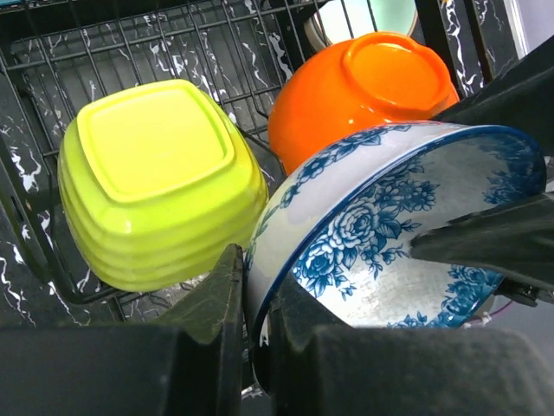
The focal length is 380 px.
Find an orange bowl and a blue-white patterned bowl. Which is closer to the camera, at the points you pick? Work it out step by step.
Orange bowl: at (372, 82), depth ≈ 18.2 cm
Blue-white patterned bowl: at (408, 175), depth ≈ 14.4 cm
Comparison: 14.4 < 18.2
Closer: blue-white patterned bowl
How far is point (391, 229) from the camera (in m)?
0.158
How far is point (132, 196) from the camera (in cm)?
14.8
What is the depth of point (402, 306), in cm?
16.8
